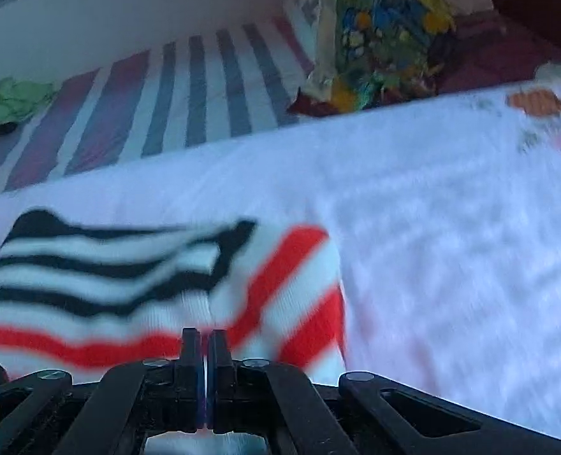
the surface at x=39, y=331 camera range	22.6 cm.
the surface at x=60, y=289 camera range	25.8 cm.
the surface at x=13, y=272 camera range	26.6 cm.
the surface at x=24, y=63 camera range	163.5 cm.
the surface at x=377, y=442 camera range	7.1 cm.
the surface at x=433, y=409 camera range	7.8 cm.
